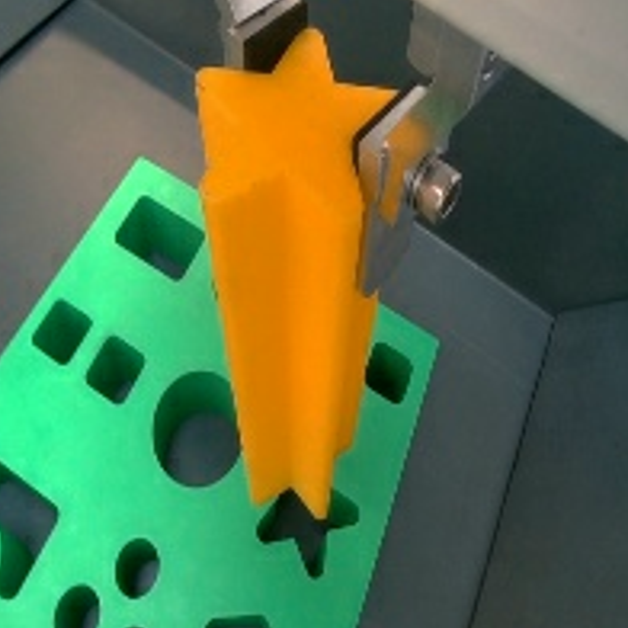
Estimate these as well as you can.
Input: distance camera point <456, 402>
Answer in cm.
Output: 36.7 centimeters
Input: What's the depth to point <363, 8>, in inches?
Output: 14.4 inches
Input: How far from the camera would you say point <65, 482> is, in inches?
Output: 10.4 inches
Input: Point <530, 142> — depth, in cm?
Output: 35.0 centimeters
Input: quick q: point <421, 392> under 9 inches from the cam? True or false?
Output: false
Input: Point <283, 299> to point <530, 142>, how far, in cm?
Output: 27.7 centimeters
